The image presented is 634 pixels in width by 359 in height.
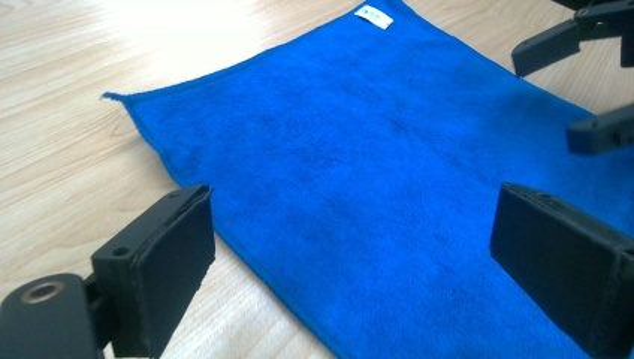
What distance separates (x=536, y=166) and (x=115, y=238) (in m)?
0.263

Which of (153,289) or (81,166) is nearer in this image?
(153,289)

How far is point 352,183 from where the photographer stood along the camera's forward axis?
0.203m

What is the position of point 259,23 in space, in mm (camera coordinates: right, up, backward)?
(-53, 143, -296)

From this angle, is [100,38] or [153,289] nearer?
[153,289]

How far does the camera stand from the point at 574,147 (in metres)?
0.178

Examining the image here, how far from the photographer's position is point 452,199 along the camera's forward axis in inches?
8.14

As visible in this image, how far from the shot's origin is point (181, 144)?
0.665ft

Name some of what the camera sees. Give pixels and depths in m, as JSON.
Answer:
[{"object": "cloth", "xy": [374, 135], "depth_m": 0.230}]

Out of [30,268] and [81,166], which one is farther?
[81,166]

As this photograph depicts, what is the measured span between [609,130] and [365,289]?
0.489 feet

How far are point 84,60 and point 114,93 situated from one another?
0.178 ft

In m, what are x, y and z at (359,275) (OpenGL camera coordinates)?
(0.022, -0.051, -0.170)

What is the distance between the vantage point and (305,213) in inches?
7.37

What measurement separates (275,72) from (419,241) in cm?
16.6

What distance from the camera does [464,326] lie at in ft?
0.531

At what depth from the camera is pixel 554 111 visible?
27.5 cm

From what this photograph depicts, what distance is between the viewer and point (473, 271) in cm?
18.0
